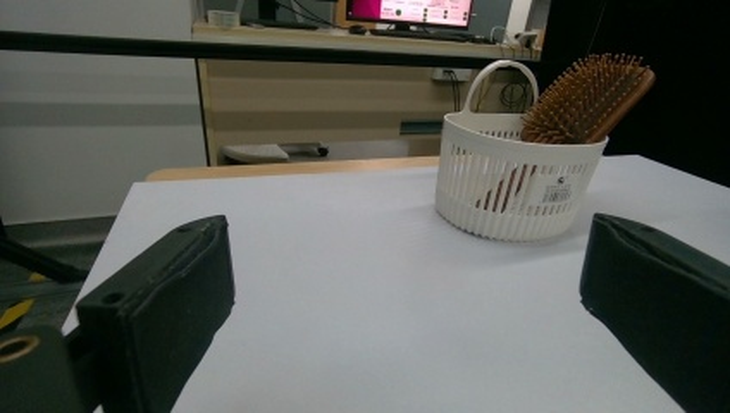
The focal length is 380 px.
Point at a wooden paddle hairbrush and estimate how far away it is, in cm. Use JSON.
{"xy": [581, 107], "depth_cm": 36.5}
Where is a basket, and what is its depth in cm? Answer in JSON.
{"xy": [510, 181], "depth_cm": 33.1}
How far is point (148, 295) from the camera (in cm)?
6.0
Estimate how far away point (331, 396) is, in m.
0.200
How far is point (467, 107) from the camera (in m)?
0.392
